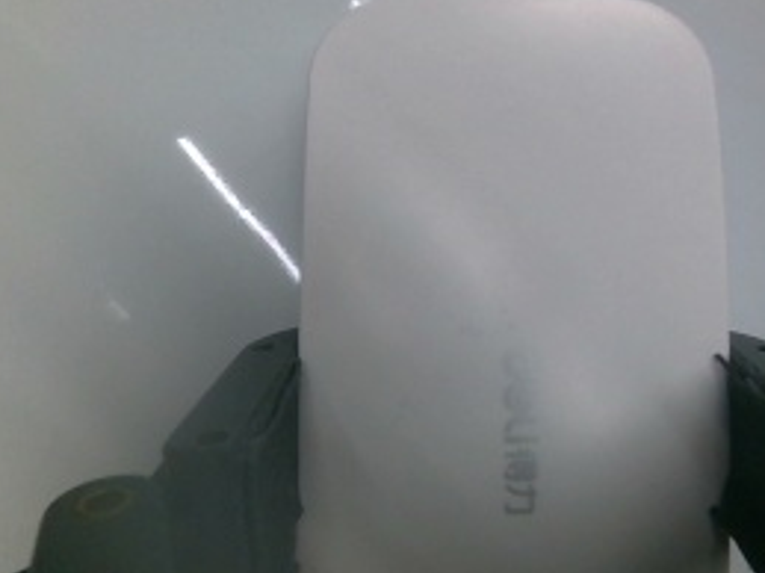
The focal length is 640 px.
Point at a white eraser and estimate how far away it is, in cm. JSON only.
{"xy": [512, 553], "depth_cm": 8.6}
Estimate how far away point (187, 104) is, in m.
0.12
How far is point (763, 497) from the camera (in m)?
0.08
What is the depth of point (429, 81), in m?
0.09
